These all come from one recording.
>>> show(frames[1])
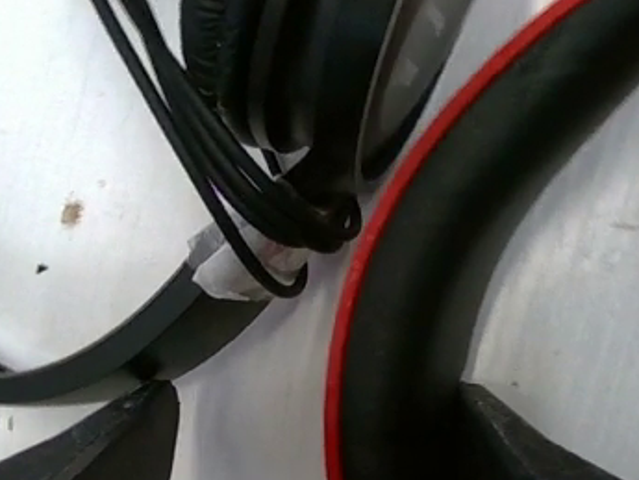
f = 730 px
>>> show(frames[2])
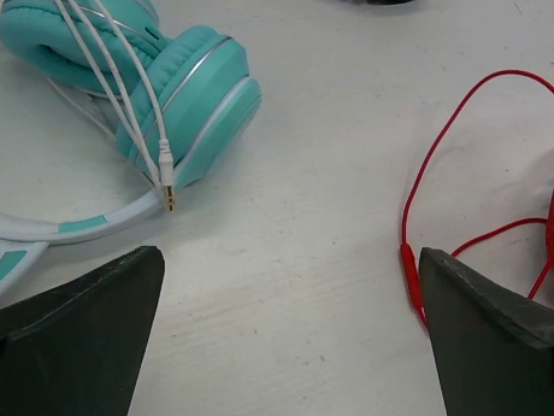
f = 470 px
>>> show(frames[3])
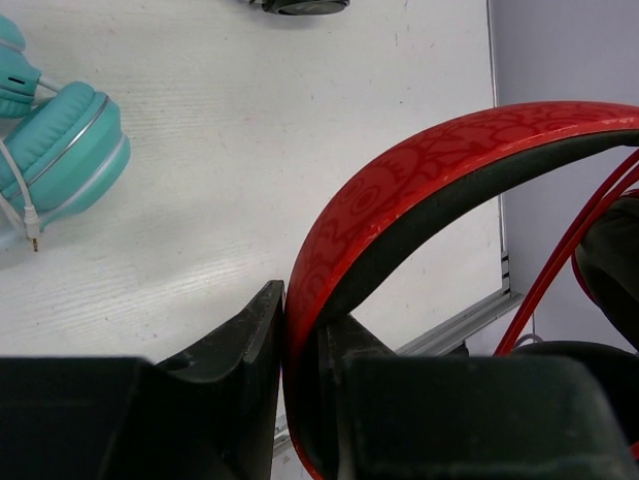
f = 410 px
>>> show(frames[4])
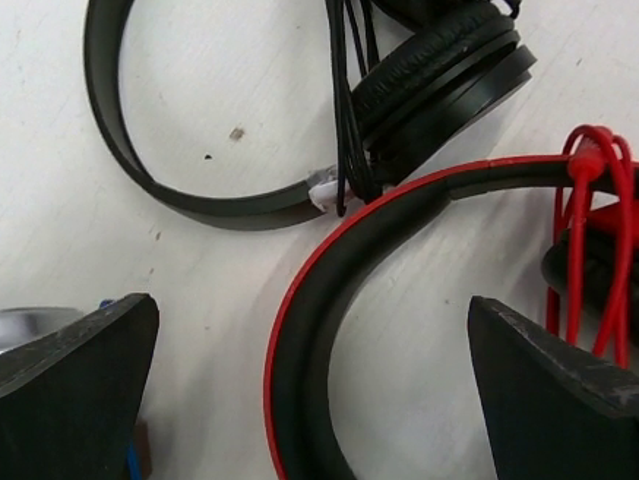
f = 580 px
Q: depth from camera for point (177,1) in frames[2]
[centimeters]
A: I'd say 35.8cm.
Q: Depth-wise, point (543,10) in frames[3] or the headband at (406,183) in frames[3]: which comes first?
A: The headband at (406,183) in frames[3], it seems.
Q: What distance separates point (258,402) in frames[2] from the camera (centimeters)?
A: Somewhere near 25.5cm.
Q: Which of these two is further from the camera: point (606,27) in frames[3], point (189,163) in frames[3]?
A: It's point (606,27) in frames[3].
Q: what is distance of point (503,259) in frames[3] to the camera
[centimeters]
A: Roughly 68.2cm.
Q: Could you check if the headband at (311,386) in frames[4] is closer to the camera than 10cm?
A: no
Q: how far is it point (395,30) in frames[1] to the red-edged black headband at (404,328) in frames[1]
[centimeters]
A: About 5.1cm apart.
